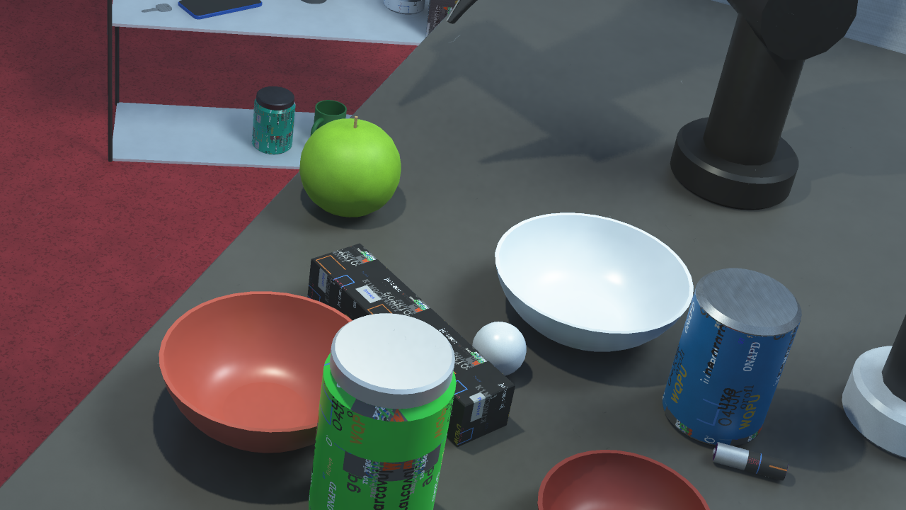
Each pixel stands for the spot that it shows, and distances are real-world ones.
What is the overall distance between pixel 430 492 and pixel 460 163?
1.524 feet

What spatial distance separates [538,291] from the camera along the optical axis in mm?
1096

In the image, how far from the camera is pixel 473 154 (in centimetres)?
126.3

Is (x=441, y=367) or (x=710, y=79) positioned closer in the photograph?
(x=441, y=367)

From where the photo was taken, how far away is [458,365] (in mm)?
956

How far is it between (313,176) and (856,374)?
0.447 m

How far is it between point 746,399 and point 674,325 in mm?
150

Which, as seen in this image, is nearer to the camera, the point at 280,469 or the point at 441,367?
the point at 441,367

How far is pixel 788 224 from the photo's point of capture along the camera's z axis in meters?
1.241

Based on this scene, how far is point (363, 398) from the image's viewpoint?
783 mm

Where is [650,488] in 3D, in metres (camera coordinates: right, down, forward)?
(0.131, 0.155, 0.914)

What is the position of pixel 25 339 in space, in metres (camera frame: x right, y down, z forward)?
(-0.725, 0.143, 2.337)

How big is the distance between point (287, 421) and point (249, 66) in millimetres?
2372

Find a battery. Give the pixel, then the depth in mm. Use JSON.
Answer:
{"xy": [750, 461], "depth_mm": 958}

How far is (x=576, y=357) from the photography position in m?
1.043

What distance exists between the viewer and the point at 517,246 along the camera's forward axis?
1092 mm

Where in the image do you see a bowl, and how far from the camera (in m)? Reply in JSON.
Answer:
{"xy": [251, 367], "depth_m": 0.971}

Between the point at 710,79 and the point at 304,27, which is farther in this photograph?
the point at 304,27

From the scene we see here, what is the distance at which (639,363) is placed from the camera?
104.8 cm
